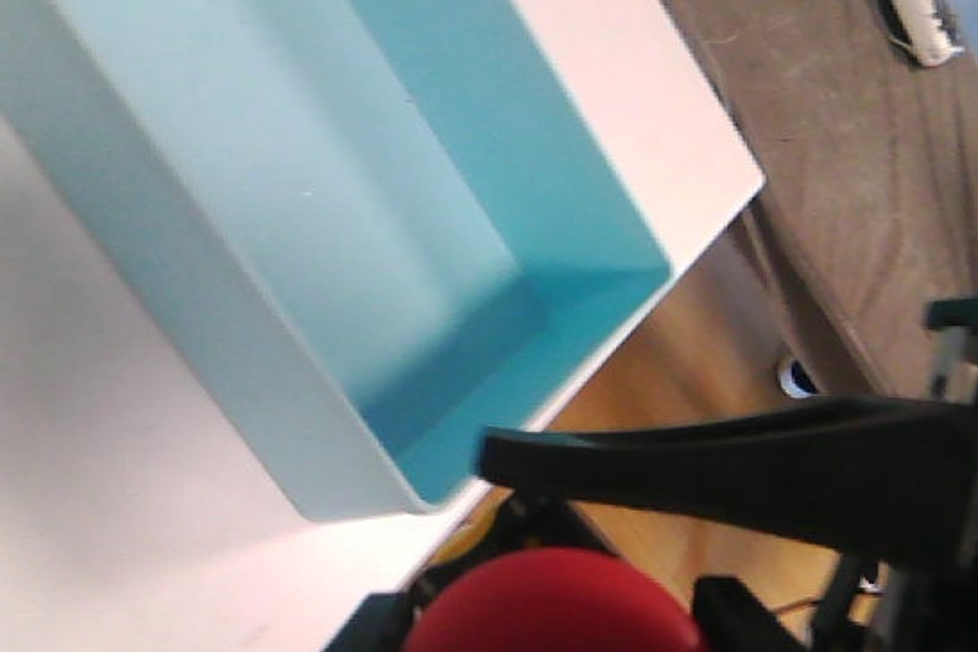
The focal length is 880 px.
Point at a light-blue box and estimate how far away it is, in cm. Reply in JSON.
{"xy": [351, 190], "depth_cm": 49.3}
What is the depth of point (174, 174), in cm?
33.1
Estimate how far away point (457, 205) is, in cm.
54.3
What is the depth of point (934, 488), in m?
0.138
